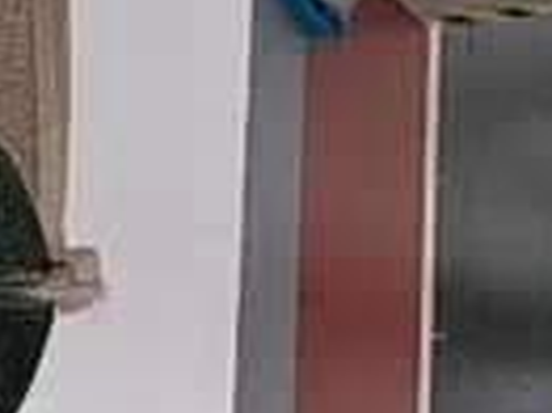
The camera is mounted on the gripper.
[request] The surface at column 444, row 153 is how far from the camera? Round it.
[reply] 323 centimeters.
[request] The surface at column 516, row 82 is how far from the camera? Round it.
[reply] 412 centimeters.
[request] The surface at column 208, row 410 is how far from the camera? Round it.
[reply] 39 centimeters.
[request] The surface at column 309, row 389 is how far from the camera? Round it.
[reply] 223 centimeters.
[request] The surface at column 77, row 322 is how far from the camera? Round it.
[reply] 32 centimeters.
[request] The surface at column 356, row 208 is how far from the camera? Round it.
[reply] 253 centimeters.
